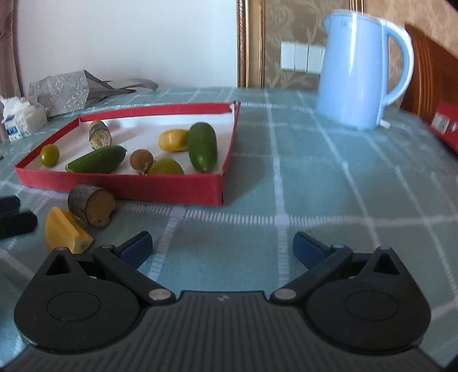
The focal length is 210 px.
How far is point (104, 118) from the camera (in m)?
0.35
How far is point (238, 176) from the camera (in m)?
0.23
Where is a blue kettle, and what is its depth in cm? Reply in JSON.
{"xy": [353, 96], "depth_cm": 32.5}
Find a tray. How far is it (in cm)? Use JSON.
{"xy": [136, 128], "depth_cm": 33.5}
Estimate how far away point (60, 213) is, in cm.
14.2
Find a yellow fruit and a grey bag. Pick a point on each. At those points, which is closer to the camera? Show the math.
Yellow fruit: at (174, 140), depth ≈ 25.1 cm
Grey bag: at (62, 93), depth ≈ 46.8 cm
Comparison: 25.1 < 46.8
Closer: yellow fruit
